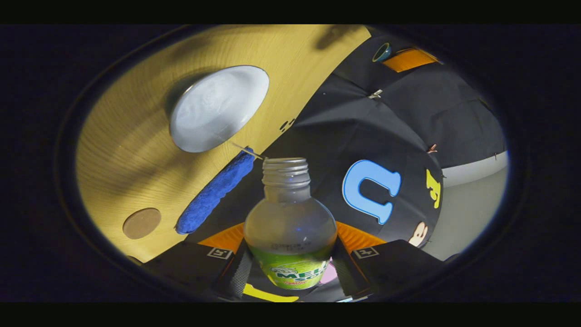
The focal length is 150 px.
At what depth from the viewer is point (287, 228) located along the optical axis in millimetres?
86

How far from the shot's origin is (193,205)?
257mm

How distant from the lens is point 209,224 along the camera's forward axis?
38.4 centimetres

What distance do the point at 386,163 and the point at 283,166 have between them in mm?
625

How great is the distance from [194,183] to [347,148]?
552 millimetres

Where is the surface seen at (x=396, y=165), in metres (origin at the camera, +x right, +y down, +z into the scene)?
(0.486, -0.060, 0.528)

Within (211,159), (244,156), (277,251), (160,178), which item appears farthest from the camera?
(244,156)

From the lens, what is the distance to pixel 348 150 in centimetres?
56.4

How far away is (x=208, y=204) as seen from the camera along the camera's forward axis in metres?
0.293

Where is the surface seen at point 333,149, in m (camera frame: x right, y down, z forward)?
(0.191, -0.130, 0.572)

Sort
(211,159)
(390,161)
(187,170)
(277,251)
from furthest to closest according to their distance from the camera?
(390,161) > (211,159) > (187,170) > (277,251)

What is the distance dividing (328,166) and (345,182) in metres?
0.101

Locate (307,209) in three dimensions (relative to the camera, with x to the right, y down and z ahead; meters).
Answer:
(0.013, 0.023, 0.095)

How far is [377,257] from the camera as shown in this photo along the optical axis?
6.3 cm

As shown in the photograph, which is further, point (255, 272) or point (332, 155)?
point (332, 155)

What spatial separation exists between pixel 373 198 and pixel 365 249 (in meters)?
0.560

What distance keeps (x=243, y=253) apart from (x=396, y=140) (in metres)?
0.747

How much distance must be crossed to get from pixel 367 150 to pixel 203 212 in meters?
0.635

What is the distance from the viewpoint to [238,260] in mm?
78

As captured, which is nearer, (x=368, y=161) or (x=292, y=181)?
(x=292, y=181)

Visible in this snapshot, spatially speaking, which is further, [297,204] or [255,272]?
[255,272]

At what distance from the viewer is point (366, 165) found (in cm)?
55.1

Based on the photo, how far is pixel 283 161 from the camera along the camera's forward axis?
0.092m
